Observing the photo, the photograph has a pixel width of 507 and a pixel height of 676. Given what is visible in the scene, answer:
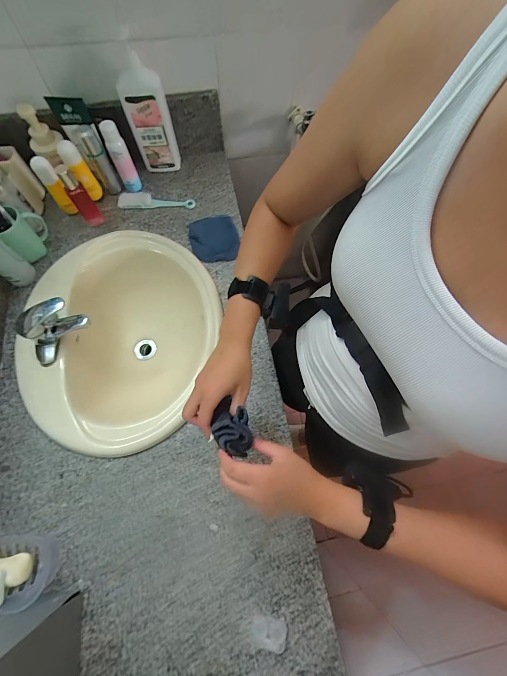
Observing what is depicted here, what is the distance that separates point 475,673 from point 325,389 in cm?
51.3

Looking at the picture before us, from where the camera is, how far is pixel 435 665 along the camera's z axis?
1.601 feet

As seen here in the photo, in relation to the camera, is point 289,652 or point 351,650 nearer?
point 289,652

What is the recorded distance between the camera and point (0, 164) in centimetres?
65.8

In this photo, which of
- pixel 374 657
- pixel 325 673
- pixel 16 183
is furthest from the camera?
pixel 16 183

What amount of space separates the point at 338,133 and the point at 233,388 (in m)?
0.31

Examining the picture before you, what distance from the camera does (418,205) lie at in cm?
21.5

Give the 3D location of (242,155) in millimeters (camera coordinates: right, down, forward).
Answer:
(-32, -547, 871)

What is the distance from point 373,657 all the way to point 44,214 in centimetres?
122.6

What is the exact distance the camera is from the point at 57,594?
0.48 metres

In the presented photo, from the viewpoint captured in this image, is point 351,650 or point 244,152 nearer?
point 351,650

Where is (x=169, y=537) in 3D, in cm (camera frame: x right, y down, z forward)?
(-15.2, 36.1, 52.5)

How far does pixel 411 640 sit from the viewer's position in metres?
0.56

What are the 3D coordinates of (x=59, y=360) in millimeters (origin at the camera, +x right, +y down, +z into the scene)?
(-420, 50, 630)

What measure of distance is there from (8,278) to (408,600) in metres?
1.18

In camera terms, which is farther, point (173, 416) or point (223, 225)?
point (223, 225)

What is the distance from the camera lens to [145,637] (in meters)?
0.48

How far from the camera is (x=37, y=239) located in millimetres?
689

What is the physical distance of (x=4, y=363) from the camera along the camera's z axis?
63.3 cm

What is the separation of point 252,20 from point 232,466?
0.98 metres

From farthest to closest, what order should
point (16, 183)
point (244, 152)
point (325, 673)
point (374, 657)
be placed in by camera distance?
point (244, 152), point (16, 183), point (374, 657), point (325, 673)

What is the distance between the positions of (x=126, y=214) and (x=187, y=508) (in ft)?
2.37

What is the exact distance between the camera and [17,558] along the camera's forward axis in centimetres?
47.8
